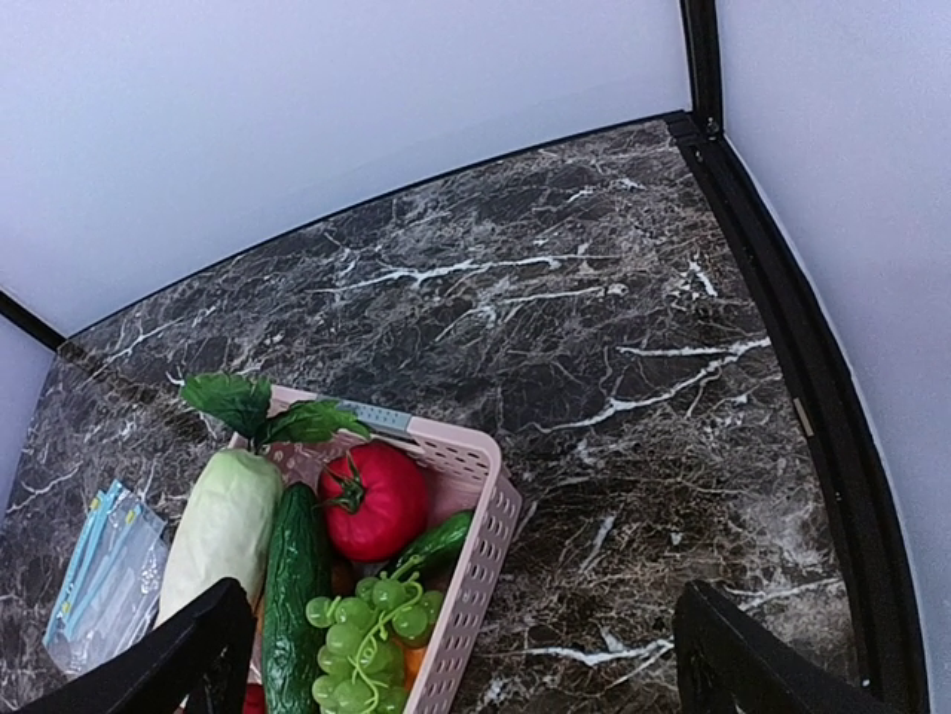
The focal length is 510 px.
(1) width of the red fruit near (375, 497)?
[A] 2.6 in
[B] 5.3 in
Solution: [A]
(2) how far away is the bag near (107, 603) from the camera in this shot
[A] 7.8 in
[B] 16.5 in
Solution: [B]
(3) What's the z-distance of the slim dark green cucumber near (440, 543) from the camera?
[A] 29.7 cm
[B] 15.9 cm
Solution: [A]
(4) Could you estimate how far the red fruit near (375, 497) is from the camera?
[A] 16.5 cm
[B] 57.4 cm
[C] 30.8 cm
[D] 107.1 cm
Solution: [C]
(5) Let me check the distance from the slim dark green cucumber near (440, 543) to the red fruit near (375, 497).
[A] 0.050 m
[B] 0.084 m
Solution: [A]
